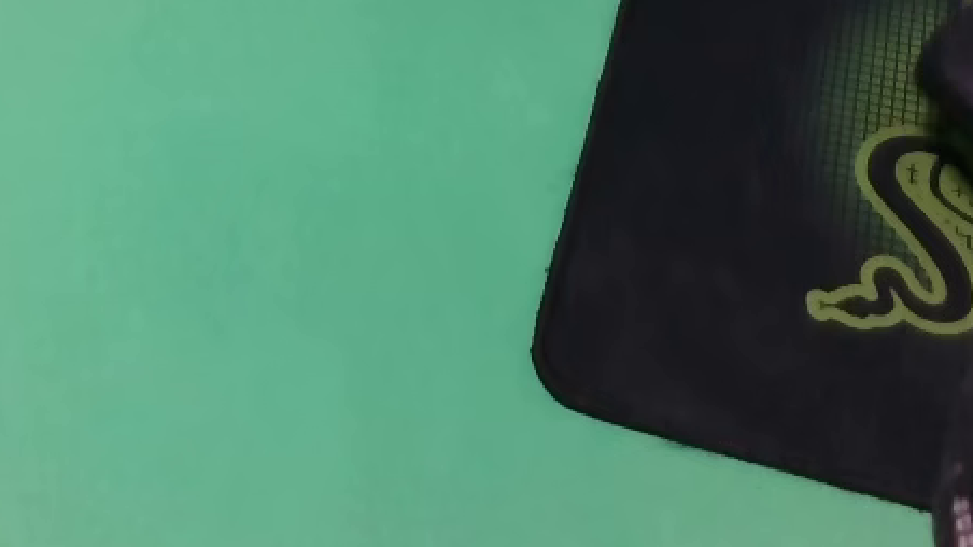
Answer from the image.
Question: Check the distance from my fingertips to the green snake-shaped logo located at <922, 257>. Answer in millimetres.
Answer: ~307 mm

